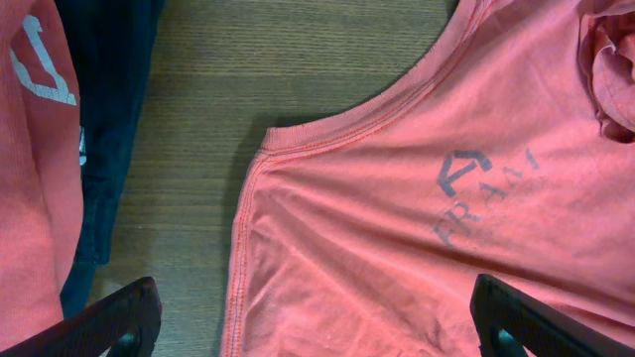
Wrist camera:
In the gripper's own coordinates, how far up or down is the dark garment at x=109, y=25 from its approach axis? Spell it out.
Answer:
Up by seventy-one millimetres
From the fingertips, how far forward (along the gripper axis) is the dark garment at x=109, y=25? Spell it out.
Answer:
One hundred seventeen millimetres
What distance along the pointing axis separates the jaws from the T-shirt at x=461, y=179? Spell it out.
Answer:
One hundred thirty-nine millimetres
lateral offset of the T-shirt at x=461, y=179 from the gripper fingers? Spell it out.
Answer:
Right by one hundred five millimetres
